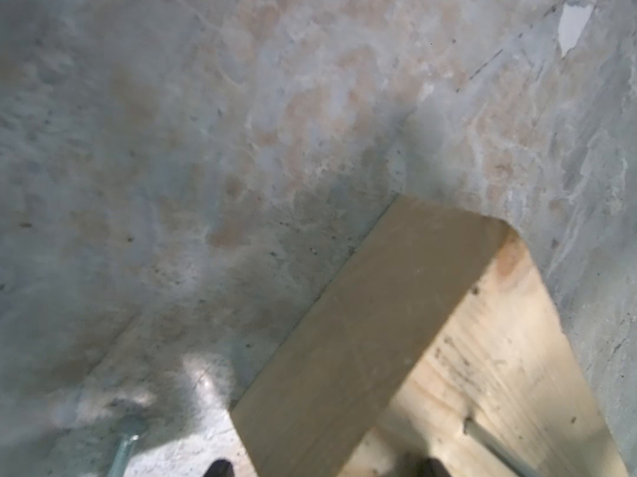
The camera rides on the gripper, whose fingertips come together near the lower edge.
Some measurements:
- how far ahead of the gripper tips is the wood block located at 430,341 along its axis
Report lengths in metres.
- Measured along the approach axis, the fingertips are short of the wood block located at 430,341 by 0.005 metres.
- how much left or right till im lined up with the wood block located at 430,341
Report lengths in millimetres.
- The lateral move that lines the hand up with the wood block located at 430,341 is 23 millimetres to the right.
